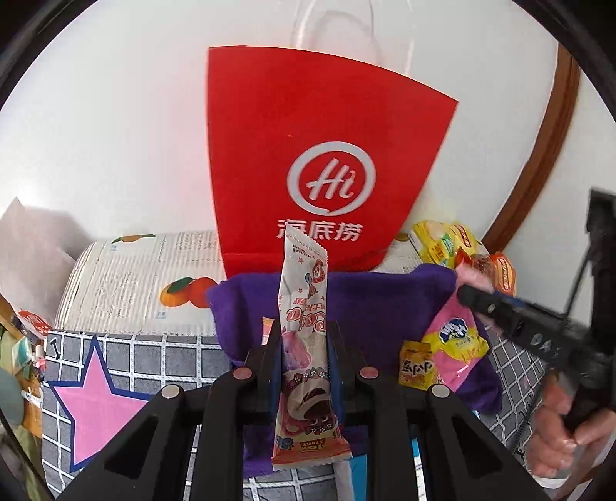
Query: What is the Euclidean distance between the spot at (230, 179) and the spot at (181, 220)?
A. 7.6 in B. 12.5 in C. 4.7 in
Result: A.
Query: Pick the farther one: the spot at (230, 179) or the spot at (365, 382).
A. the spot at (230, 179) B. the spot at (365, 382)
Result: A.
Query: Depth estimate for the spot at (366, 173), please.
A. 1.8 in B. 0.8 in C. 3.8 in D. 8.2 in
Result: D.
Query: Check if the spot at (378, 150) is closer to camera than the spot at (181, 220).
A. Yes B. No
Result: A.
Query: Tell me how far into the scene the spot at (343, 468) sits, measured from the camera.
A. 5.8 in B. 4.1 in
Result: A.
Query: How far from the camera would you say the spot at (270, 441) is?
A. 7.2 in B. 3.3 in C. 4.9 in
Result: A.
